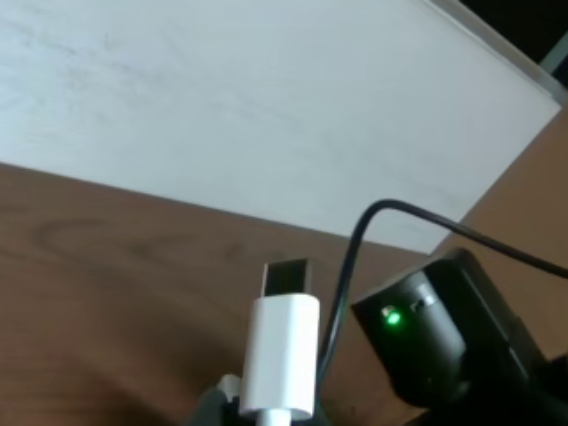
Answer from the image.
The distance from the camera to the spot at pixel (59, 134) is 0.583 metres.
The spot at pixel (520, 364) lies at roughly 0.284 metres from the camera.
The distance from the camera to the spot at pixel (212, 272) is 0.651 metres.
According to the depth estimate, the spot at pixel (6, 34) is 0.494 metres from the camera.
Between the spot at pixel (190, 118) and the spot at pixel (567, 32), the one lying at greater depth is the spot at pixel (567, 32).
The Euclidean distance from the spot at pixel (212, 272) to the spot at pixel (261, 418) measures 0.569 metres.
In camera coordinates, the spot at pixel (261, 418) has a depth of 0.088 metres.
